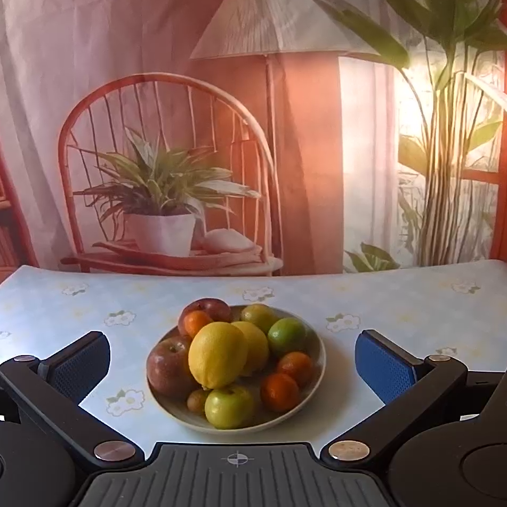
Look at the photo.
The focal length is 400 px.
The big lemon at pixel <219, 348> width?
55 mm

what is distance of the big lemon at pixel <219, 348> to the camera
353 mm

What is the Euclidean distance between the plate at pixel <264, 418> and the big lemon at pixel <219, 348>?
87 mm

